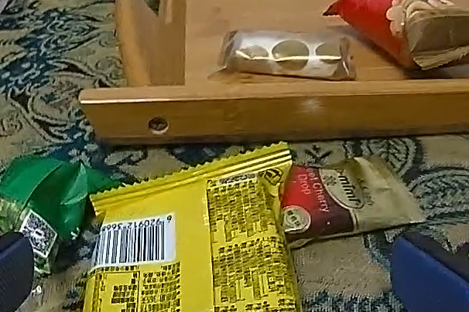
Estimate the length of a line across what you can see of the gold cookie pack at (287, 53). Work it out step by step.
Actual size: about 6.4 cm
Opposite edges: (223, 50), (352, 58)
Size in the image = sqrt((352 - 223)^2 + (58 - 50)^2) = 129 px
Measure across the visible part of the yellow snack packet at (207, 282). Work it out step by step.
Actual size: about 6.6 cm
Opposite edges: (82, 304), (294, 268)
Size in the image = sqrt((294 - 82)^2 + (304 - 268)^2) = 215 px
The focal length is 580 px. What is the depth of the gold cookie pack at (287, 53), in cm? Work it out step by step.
Distance = focal length * actual size / size in the image = 580 * 6.4 / 129 = 28.8 cm
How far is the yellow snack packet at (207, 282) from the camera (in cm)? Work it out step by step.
Distance = focal length * actual size / size in the image = 580 * 6.6 / 215 = 17.8 cm
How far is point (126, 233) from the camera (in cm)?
18.9
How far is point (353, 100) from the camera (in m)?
0.241
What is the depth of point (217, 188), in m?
0.197
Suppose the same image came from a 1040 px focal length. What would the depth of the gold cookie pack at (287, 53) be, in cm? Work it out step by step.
Distance = focal length * actual size / size in the image = 1040 * 6.4 / 129 = 51.6 cm
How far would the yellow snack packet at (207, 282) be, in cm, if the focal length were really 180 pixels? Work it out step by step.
Distance = focal length * actual size / size in the image = 180 * 6.6 / 215 = 5.5 cm
